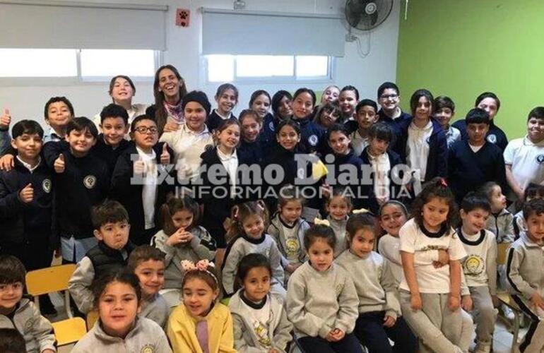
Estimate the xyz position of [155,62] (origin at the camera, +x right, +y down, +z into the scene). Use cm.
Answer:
(-115, -113, 516)

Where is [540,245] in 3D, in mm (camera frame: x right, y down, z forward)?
(1411, 362, 2740)

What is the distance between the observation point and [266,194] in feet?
10.5

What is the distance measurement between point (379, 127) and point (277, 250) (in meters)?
1.12

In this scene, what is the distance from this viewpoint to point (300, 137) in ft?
11.4

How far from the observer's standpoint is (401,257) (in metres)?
2.66

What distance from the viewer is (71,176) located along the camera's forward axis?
2.76m

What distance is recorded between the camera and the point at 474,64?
526cm

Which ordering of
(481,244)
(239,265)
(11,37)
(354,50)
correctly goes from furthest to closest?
1. (354,50)
2. (11,37)
3. (481,244)
4. (239,265)

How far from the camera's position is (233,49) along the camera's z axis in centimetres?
534

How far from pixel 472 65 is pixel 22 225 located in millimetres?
4420

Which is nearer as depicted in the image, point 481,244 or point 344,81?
point 481,244

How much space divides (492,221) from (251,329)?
1.81m

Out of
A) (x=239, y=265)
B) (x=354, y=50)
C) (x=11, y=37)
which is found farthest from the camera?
(x=354, y=50)

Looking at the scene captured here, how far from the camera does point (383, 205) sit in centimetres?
305

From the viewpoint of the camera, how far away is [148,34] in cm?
491

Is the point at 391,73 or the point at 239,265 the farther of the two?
the point at 391,73

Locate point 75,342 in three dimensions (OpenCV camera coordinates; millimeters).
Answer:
(-824, 697, 2186)

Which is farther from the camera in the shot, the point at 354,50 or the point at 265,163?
the point at 354,50

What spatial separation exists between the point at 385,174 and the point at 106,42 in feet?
9.44

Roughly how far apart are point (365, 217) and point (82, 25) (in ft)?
10.9

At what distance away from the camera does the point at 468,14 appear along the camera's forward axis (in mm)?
5277

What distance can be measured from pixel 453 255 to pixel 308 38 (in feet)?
12.1
